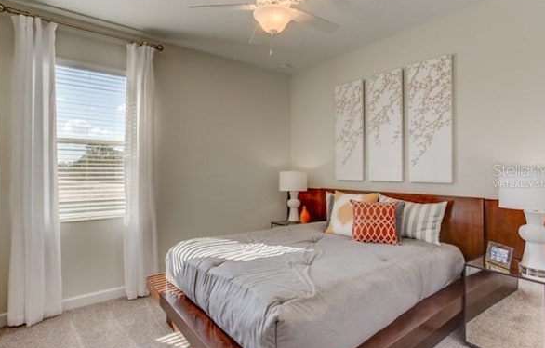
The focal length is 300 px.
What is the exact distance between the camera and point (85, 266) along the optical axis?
9.34 ft

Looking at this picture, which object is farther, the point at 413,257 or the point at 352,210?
the point at 352,210

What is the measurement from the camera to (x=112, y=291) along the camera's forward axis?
296 cm

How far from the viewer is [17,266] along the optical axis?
241cm

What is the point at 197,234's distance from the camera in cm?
354

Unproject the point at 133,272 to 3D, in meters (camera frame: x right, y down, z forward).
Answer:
(-1.36, 0.96, 2.95)

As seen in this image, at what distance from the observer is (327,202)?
133 inches

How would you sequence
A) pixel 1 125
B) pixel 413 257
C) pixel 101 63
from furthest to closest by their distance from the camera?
1. pixel 101 63
2. pixel 1 125
3. pixel 413 257

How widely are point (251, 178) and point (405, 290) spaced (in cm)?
254

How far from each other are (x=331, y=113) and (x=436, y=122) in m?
1.32

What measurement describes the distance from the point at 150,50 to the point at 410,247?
3.02 meters

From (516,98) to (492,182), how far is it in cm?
69

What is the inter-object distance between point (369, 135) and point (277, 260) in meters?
2.05

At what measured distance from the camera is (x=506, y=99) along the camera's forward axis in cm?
246

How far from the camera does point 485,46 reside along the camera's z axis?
2.57 meters

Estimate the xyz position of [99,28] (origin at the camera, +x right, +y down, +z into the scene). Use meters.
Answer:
(-1.67, -1.41, 2.93)

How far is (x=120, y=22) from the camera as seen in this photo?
291 cm

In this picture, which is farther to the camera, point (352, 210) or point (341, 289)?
point (352, 210)

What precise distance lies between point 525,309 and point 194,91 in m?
3.48

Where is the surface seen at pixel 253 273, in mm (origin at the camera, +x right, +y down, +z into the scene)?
(-107, 558, 1699)

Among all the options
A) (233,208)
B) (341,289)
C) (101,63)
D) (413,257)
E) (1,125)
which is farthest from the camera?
(233,208)

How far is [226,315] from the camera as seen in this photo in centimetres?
157

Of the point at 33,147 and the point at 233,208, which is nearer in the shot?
the point at 33,147
